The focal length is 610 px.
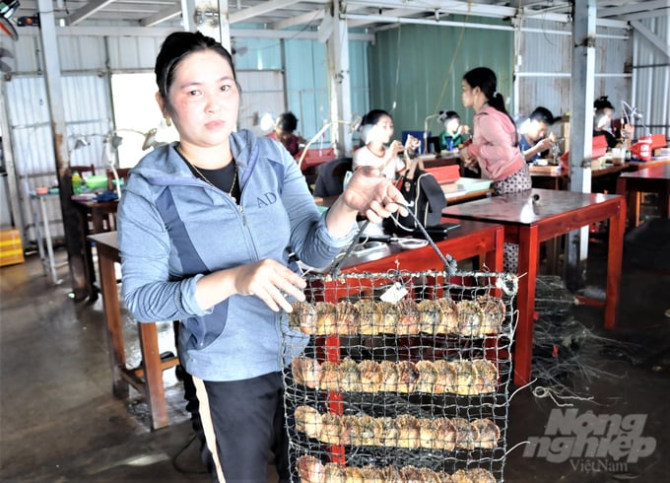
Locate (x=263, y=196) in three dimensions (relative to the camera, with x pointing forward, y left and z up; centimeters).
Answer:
(148, 17, 11)

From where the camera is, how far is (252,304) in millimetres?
1497

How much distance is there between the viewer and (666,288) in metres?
4.84

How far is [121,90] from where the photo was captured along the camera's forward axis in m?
9.27

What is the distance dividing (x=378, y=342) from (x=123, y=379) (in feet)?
4.89

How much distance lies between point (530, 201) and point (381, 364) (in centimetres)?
254

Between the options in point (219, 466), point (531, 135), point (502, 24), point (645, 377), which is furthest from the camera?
point (502, 24)

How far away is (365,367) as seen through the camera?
5.32 ft

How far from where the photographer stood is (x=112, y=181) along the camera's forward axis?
5812mm

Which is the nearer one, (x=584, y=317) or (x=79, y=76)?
(x=584, y=317)

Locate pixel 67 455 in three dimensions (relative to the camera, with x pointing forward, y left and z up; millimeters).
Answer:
(2869, 1258, -1007)

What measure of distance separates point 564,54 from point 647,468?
956 cm

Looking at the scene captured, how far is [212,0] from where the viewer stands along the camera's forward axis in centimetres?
295

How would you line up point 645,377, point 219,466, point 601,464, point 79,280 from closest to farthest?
1. point 219,466
2. point 601,464
3. point 645,377
4. point 79,280

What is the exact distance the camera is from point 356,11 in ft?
31.8

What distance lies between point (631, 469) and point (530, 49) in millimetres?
9205

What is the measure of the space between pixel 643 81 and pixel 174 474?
37.7 feet

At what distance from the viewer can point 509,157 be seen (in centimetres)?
418

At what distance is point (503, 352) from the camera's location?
3229mm

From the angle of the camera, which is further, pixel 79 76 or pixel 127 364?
pixel 79 76

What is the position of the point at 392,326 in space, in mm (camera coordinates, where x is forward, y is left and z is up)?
(1566, -148, -219)

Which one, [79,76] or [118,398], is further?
[79,76]

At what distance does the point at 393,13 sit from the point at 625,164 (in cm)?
489
